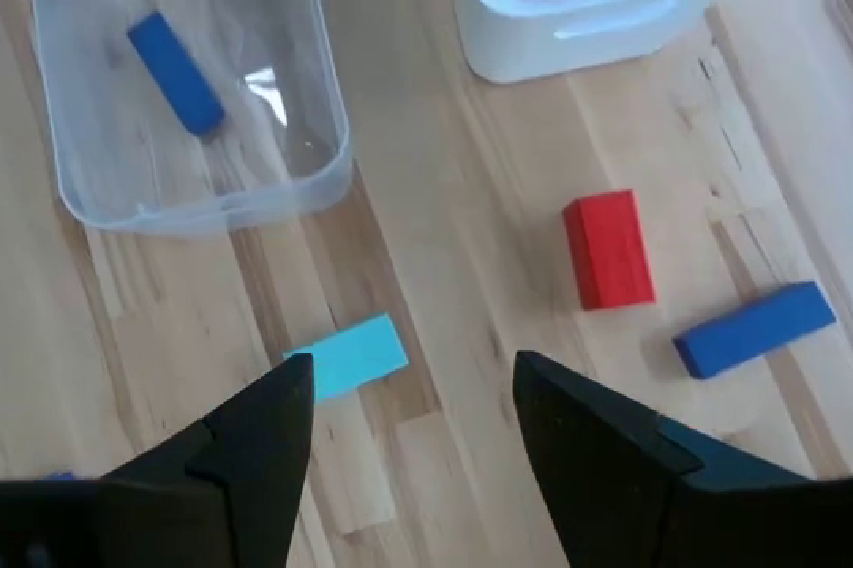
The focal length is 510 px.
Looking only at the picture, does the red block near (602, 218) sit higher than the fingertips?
yes

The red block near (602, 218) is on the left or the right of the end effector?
right

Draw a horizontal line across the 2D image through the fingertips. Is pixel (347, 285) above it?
yes

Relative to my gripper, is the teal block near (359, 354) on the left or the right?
left

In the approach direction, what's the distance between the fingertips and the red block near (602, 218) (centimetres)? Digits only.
16.7

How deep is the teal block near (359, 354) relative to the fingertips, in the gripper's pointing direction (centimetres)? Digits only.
14.6

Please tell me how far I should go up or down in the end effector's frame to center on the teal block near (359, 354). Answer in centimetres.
down 7.4

